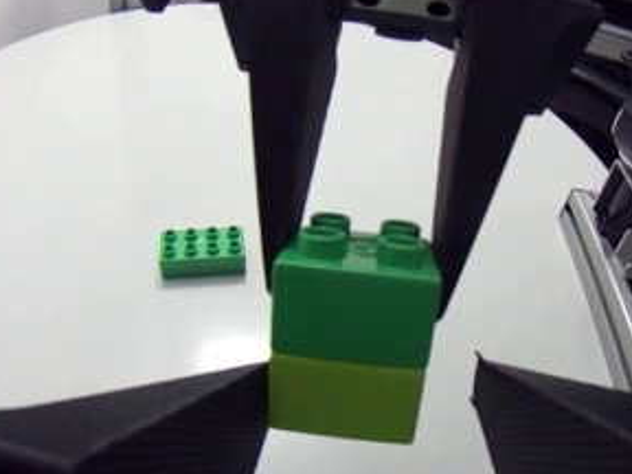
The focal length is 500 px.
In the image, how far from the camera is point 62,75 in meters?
0.594

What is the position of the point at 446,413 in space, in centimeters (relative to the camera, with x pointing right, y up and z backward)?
(8.0, -11.1, -29.1)

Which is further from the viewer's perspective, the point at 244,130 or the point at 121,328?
the point at 244,130

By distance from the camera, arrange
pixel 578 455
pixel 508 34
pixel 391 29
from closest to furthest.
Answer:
pixel 578 455
pixel 508 34
pixel 391 29

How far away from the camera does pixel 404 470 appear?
0.262 m

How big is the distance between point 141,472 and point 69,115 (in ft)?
1.848

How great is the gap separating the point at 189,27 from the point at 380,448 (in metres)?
0.701

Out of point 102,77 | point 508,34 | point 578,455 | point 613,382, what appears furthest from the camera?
point 102,77

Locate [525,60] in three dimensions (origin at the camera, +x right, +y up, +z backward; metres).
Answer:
(0.045, 0.039, -0.097)

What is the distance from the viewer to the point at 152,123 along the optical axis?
0.513 meters

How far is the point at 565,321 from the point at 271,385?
0.329 metres

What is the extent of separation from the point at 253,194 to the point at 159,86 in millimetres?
248

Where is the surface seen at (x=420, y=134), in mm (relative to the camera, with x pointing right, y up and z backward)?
(115, 114, -538)

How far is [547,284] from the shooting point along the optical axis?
0.382 metres

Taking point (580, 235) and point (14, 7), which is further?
point (14, 7)

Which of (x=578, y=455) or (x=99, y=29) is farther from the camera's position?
(x=99, y=29)

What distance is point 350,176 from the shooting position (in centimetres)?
46.7

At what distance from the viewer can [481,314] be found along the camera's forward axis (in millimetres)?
354

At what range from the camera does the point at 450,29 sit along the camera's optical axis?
0.130 m

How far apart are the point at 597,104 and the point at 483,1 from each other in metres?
1.003

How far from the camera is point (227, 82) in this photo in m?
0.594

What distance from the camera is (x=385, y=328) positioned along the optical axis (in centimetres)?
9.1

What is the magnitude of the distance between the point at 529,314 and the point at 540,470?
0.320 meters
